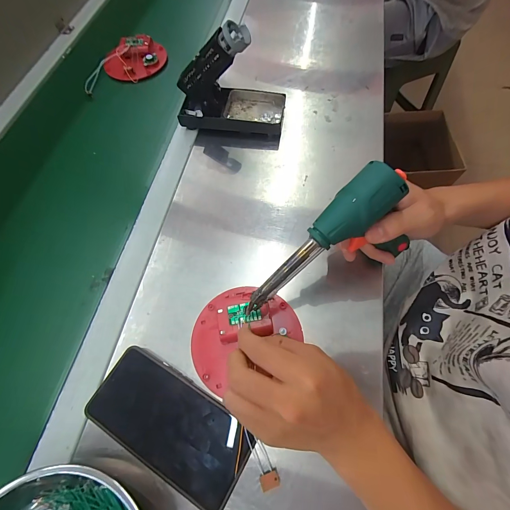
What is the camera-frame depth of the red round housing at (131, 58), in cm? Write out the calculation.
Opposite edges: (104, 58), (168, 58)
Real span parallel to the image plane ≈ 12.7 cm
Span in the image = 168 − 104 = 64 px
Focal length ≈ 270 px
Distance from the camera = focal length × real span ÷ span in the image = 270 × 12.7 ÷ 64 = 53.6 cm
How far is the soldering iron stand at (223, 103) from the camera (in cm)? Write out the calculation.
Opposite edges: (231, 20), (231, 146)
Real span parallel to the image plane ≈ 18.7 cm
Span in the image = 146 − 20 = 126 px
Distance from the camera = focal length × real span ÷ span in the image = 270 × 18.7 ÷ 126 = 40.1 cm
